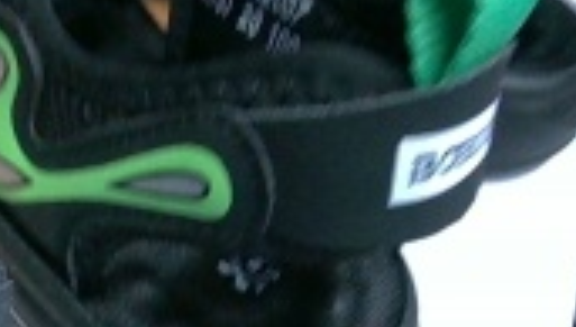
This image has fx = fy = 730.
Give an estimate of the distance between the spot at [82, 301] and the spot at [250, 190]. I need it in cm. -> About 3.7 cm
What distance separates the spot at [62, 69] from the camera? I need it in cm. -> About 10.9 cm
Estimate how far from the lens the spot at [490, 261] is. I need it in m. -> About 0.186 m
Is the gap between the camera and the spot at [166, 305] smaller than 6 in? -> Yes
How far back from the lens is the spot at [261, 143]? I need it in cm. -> About 9.7 cm
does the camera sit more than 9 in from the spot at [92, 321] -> No
